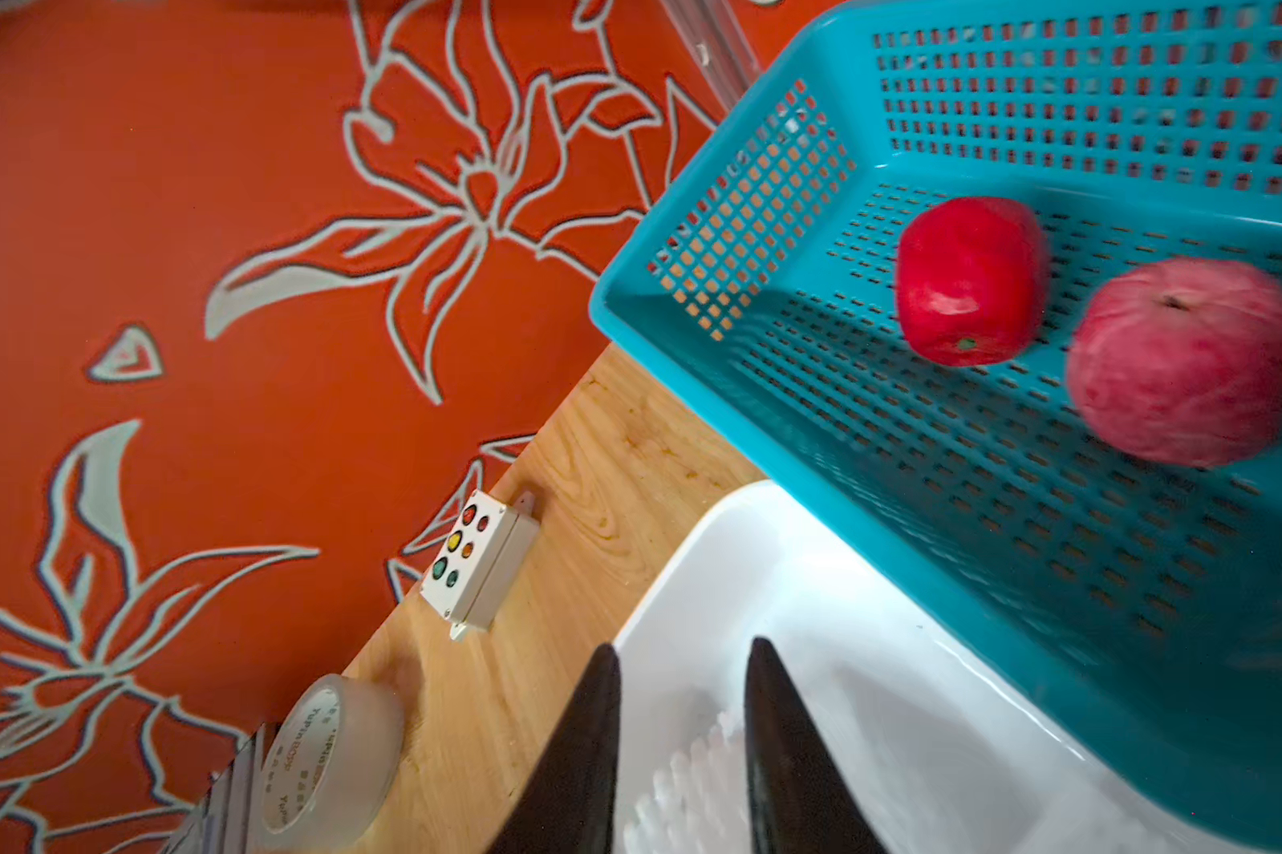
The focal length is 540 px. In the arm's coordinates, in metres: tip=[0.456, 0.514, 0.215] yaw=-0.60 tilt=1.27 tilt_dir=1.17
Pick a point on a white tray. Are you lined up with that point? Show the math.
White tray: at (960, 767)
Going straight down, the gripper lands at: (950, 800)
Gap right in the image ≈ 0.007 m
Gap up in the image ≈ 0.009 m
Image right, in the arm's axes = (cos(yaw), sin(yaw)) = (cos(-0.60), sin(-0.60)) = (0.825, -0.565)
Image up, in the arm's axes = (-sin(yaw), cos(yaw)) = (0.565, 0.825)
Move = gap right · image right + gap up · image up = 0.007 · (0.825, -0.565) + 0.009 · (0.565, 0.825) = (0.011, 0.003) m
Target = tip + move = (0.456, 0.514) + (0.011, 0.003) = (0.467, 0.517) m
Distance to move = √(0.011² + 0.003²) = 0.011 m
Lined up (within 0.02 m)? 0.011 < 0.02, so yes
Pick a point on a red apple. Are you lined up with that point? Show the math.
Red apple: at (1179, 370)
Going straight down, the gripper lands at: (950, 800)
Gap right in the image ≈ 0.124 m
Gap up in the image ≈ 0.097 m
Image right, in the arm's axes = (cos(yaw), sin(yaw)) = (cos(-0.60), sin(-0.60)) = (0.825, -0.565)
Image up, in the arm's axes = (-sin(yaw), cos(yaw)) = (0.565, 0.825)
Move = gap right · image right + gap up · image up = 0.124 · (0.825, -0.565) + 0.097 · (0.565, 0.825) = (0.157, 0.010) m
Target = tip + move = (0.456, 0.514) + (0.157, 0.010) = (0.613, 0.524) m
Distance to move = √(0.157² + 0.010²) = 0.157 m
Lined up (within 0.02 m)? 0.157 ≥ 0.02, so no
